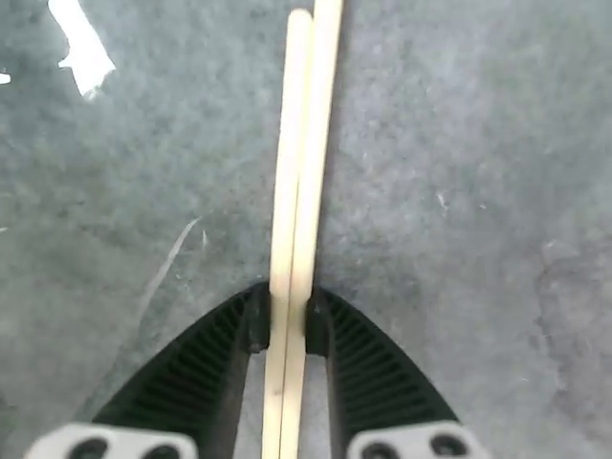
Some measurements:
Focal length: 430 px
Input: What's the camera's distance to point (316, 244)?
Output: The depth of point (316, 244) is 0.104 metres.
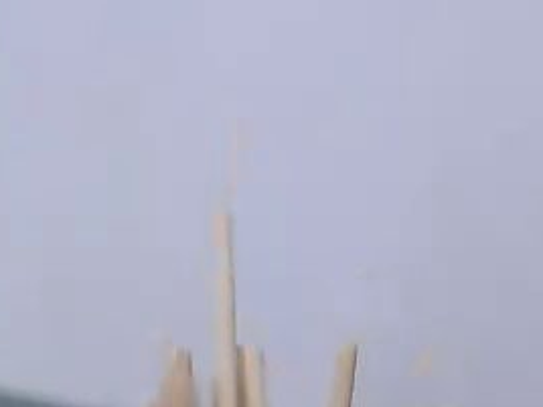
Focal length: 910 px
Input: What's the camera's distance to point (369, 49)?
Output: The depth of point (369, 49) is 0.409 metres.
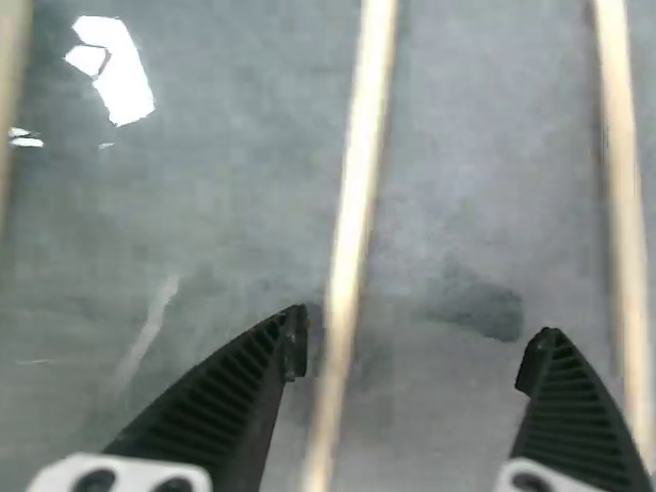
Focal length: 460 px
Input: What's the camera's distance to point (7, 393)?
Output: The depth of point (7, 393) is 0.118 metres.
